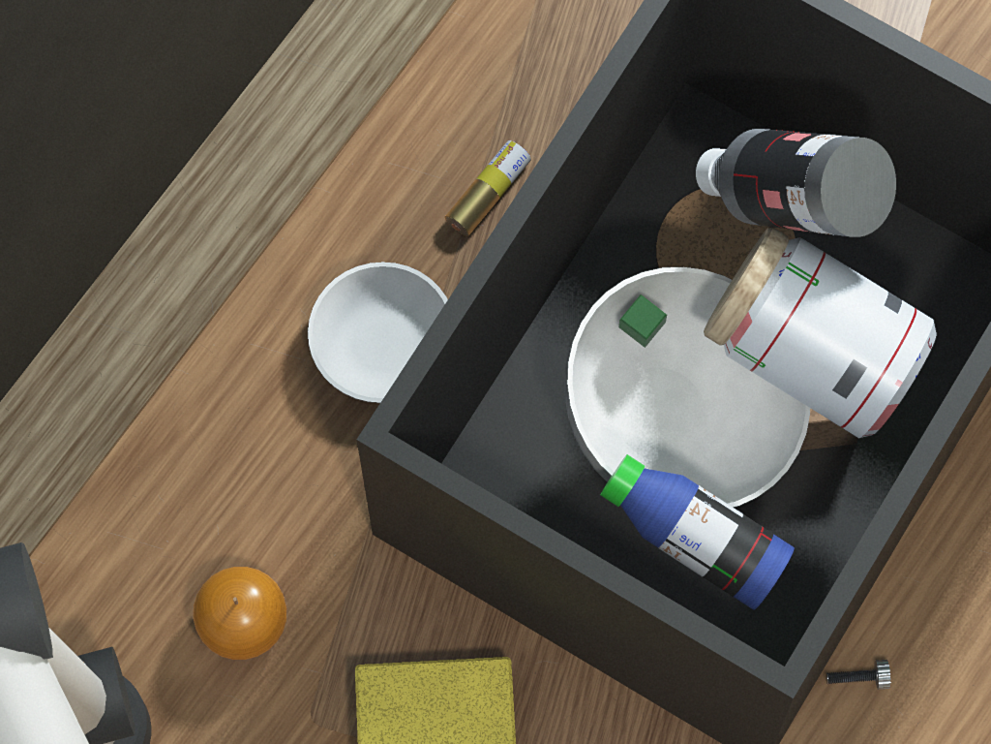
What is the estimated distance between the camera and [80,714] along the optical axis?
1.832 m

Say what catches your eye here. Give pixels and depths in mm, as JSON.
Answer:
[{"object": "battery", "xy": [488, 188], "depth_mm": 2123}, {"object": "bowl", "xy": [677, 393], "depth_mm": 2019}]

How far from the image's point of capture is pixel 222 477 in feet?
6.835

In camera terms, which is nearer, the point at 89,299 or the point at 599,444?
the point at 599,444

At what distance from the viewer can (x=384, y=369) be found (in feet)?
6.894

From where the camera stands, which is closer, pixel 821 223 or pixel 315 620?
pixel 821 223

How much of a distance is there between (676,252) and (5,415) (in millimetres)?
864

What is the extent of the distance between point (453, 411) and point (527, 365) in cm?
10.0

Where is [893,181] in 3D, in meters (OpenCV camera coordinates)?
(0.242, -0.115, 1.895)

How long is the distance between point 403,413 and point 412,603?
0.223m

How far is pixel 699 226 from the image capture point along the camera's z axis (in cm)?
212.8

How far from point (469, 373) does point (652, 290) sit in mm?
129

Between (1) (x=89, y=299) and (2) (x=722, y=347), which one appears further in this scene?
(1) (x=89, y=299)

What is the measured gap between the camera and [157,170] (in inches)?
109.58

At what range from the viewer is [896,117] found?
6.626 feet

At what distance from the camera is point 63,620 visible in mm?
2054

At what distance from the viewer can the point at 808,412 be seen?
6.468 feet

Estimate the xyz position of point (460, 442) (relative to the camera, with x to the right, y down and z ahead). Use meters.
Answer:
(-0.024, 0.047, 2.086)
